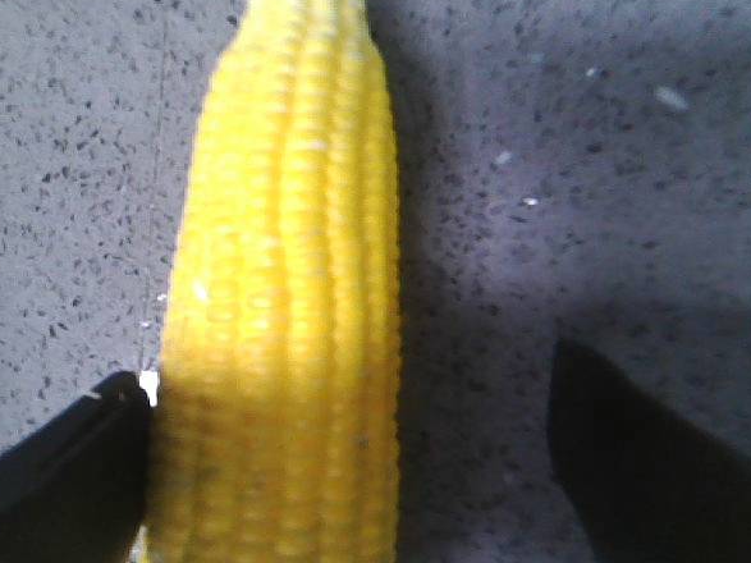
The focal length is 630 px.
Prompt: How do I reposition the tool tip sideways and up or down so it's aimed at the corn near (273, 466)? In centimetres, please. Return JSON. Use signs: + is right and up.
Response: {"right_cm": -1.5, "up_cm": -0.3}

